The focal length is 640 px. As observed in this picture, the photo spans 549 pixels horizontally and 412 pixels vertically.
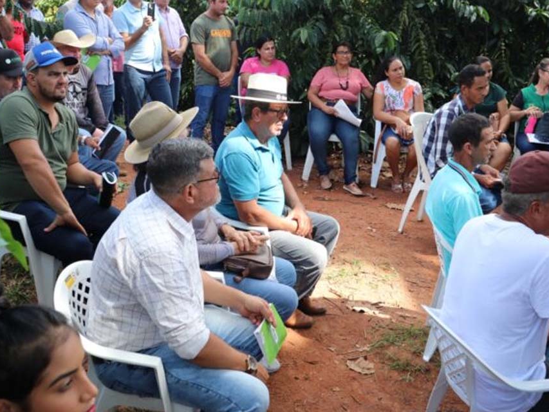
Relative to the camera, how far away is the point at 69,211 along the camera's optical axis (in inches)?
141

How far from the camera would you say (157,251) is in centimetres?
234

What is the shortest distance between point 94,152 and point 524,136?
5046 millimetres

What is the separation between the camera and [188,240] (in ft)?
8.44

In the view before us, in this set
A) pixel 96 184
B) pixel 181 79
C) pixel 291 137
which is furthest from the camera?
pixel 181 79

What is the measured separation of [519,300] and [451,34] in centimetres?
695

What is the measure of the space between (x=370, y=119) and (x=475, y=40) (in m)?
1.96

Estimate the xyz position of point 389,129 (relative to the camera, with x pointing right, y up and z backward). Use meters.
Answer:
(1.31, 0.87, -7.36)

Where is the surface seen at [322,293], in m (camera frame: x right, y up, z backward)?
(0.35, -0.64, -4.70)

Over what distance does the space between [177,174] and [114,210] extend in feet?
5.10

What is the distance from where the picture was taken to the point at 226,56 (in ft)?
25.7

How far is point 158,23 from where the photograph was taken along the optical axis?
7.54m

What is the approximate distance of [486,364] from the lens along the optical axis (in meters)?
2.45

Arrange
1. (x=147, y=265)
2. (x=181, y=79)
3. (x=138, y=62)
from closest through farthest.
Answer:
1. (x=147, y=265)
2. (x=138, y=62)
3. (x=181, y=79)

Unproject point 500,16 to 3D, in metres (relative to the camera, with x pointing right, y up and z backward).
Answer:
(3.01, 2.52, -8.64)

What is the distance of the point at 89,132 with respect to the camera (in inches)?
211

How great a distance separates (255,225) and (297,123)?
4726mm

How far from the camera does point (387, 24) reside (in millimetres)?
8430

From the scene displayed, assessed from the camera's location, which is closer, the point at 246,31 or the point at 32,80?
the point at 32,80

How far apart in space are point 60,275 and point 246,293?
2.96ft

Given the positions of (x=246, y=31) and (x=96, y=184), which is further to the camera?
(x=246, y=31)

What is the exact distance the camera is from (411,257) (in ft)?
18.1

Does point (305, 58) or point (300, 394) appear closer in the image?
point (300, 394)
